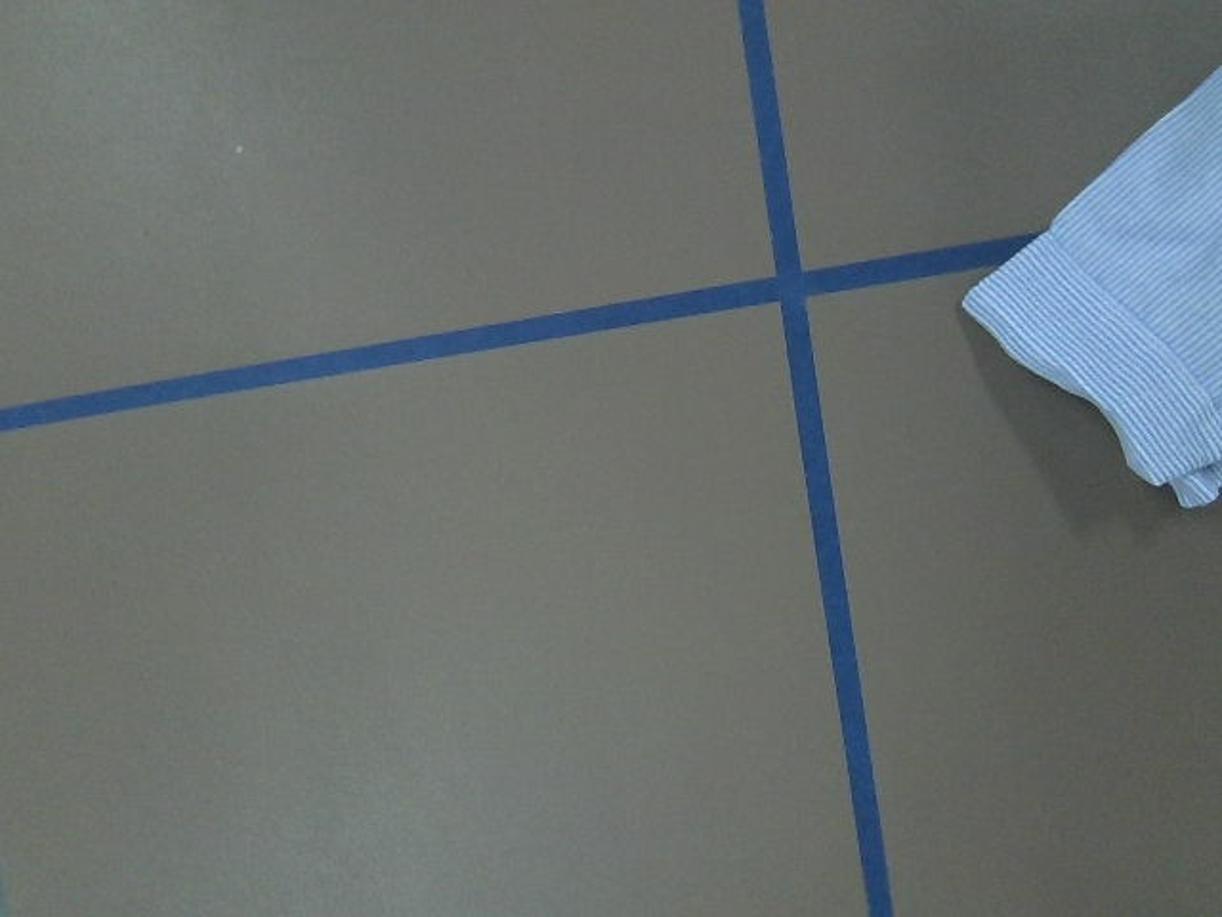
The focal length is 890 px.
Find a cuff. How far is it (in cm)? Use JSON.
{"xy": [1058, 323], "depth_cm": 33.3}
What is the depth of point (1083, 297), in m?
0.34
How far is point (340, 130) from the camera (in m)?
0.37
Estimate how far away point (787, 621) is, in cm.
36.2
